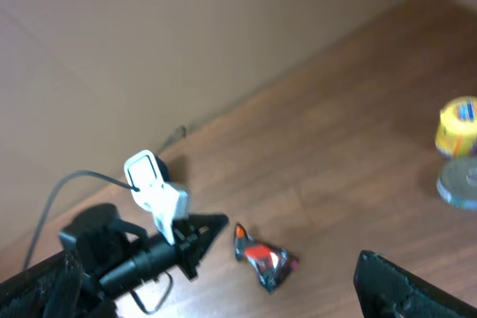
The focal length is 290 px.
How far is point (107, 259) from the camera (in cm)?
34.3
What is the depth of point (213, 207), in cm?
64.8
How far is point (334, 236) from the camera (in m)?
0.502
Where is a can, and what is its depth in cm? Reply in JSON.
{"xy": [465, 123], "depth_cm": 39.8}
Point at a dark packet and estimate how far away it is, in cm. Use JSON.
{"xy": [272, 261], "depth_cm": 49.8}
